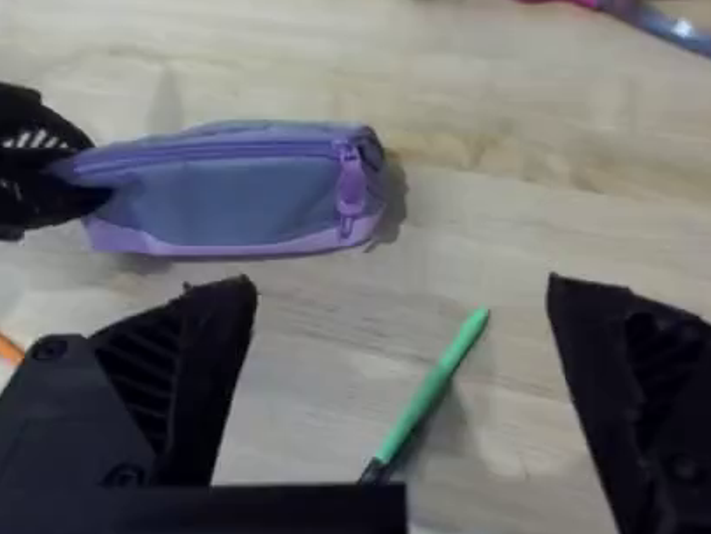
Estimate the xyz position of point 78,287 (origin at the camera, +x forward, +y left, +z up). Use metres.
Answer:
(0.483, 0.201, -0.014)

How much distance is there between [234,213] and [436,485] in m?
0.202

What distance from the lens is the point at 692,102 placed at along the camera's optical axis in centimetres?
40.5

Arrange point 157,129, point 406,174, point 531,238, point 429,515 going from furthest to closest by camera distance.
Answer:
point 157,129 > point 406,174 > point 531,238 > point 429,515

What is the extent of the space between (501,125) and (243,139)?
178 millimetres

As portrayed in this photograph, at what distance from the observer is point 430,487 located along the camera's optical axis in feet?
1.245

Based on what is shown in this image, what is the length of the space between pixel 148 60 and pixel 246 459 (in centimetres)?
32.8

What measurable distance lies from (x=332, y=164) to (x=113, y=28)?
30.2 centimetres

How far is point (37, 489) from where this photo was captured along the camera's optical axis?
111 mm

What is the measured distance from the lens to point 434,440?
0.387 metres

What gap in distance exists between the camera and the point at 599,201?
0.402 metres

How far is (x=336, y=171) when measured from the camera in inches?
14.51

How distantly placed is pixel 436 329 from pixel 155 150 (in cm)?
20.0

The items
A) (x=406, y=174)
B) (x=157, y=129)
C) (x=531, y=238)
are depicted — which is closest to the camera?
(x=531, y=238)

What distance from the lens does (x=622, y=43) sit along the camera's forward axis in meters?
0.430

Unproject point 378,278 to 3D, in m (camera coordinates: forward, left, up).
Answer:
(0.425, -0.015, -0.007)

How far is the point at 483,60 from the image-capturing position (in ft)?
1.485

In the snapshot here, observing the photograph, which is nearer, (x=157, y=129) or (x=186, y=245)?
(x=186, y=245)

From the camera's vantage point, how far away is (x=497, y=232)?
1.355 ft

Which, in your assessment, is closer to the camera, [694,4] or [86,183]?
[86,183]

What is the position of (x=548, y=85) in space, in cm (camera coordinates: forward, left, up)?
(43.4, -13.4, 12.6)

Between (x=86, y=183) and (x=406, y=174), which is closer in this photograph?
(x=86, y=183)

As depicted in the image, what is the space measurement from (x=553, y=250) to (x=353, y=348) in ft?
0.467
